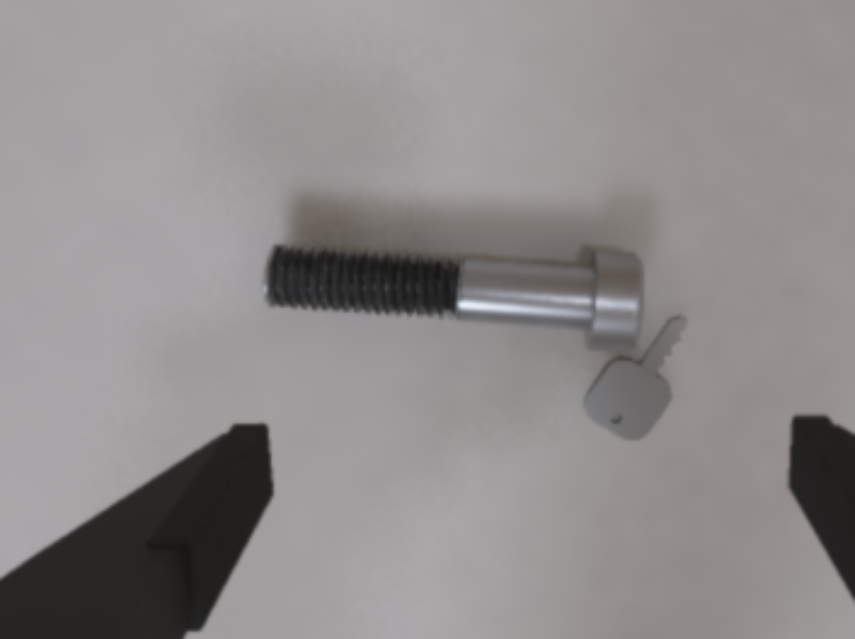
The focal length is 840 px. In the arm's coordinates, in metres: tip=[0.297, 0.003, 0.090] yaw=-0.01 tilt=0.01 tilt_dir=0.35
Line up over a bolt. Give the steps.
Bolt: at (468, 289)
Going straight down, the gripper lands at: (522, 246)
Gap right in the image ≈ -0.016 m
Gap up in the image ≈ -0.006 m
Image right, in the arm's axes = (cos(yaw), sin(yaw)) = (cos(-0.01), sin(-0.01)) = (1.000, -0.010)
Image up, in the arm's axes = (-sin(yaw), cos(yaw)) = (0.010, 1.000)
Move = gap right × image right + gap up × image up = -0.016 × (1.000, -0.010) + (-0.006) × (0.010, 1.000) = (-0.016, -0.006) m
Goal = tip + move = (0.297, 0.003) + (-0.016, -0.006) = (0.281, -0.003) m
Length of the move = √((-0.016)² + (-0.006)²) = 0.017 m
Lined up before moving (within 0.02 m)? 0.017 < 0.02, so yes
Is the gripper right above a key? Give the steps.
Key: at (633, 388)
Going straight down, the gripper lands at: (522, 246)
Gap right in the image ≈ 0.036 m
Gap up in the image ≈ -0.049 m
Image right, in the arm's axes = (cos(yaw), sin(yaw)) = (cos(-0.01), sin(-0.01)) = (1.000, -0.010)
Image up, in the arm's axes = (-sin(yaw), cos(yaw)) = (0.010, 1.000)
Move = gap right × image right + gap up × image up = 0.036 × (1.000, -0.010) + (-0.049) × (0.010, 1.000) = (0.036, -0.049) m
Goal = tip + move = (0.297, 0.003) + (0.036, -0.049) = (0.333, -0.046) m
Length of the move = √(0.036² + (-0.049)²) = 0.061 m
Lined up (within 0.02 m)? 0.061 ≥ 0.02, so no
